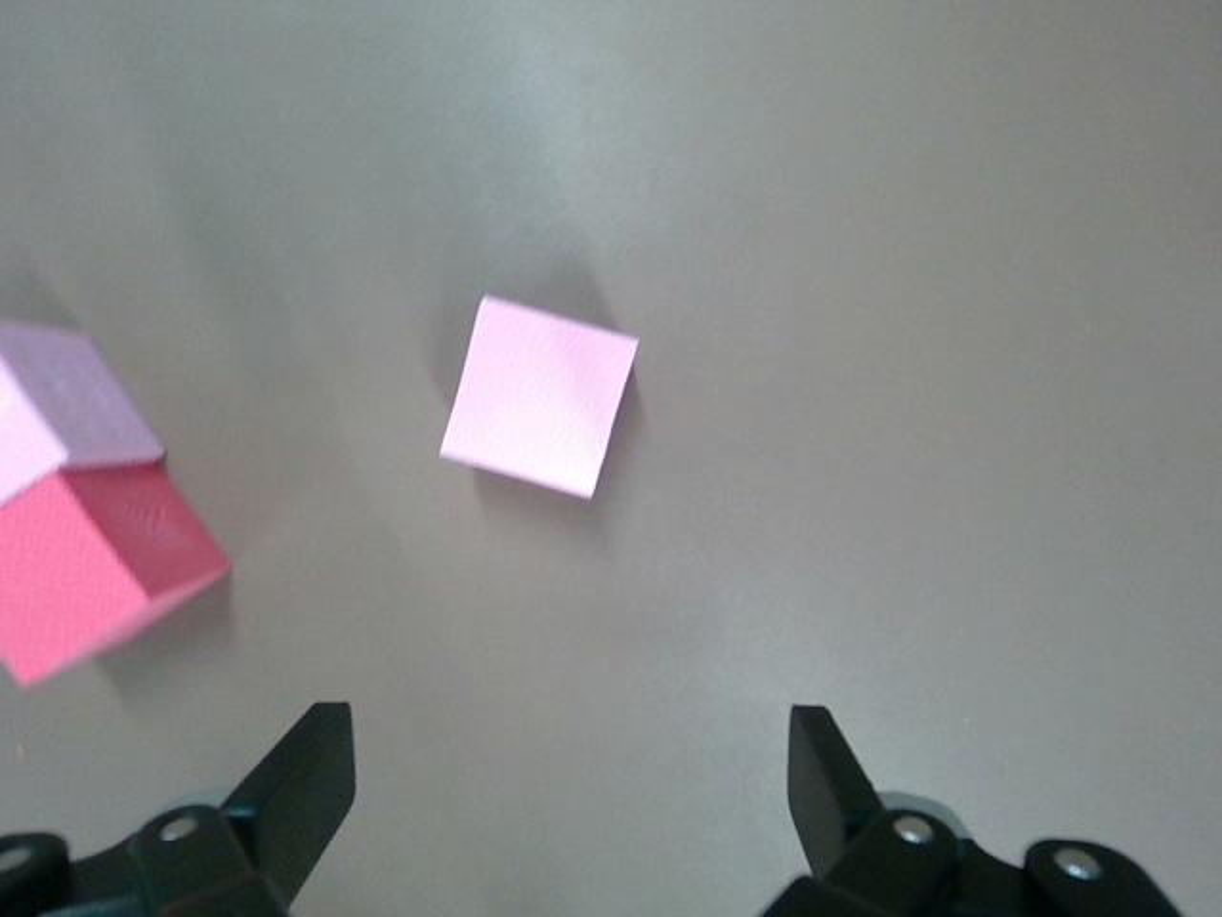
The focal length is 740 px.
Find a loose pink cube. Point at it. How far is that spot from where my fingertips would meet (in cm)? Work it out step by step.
Where the fingertips would meet: pixel (570, 746), depth ≈ 16.4 cm
Loose pink cube: pixel (543, 396), depth ≈ 27.4 cm
Forward = object depth - fingertip depth = 27.4 - 16.4 = 11.0 cm
Right of the fingertips ≈ -1.7 cm
Down from the fingertips ≈ -8.8 cm
Distance = √(forward² + right² + down²) = √(11.0² + (-1.7)² + (-8.8)²) = 14.2 cm
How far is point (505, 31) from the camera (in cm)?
32.6
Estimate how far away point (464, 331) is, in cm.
33.4
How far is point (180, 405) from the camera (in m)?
0.334
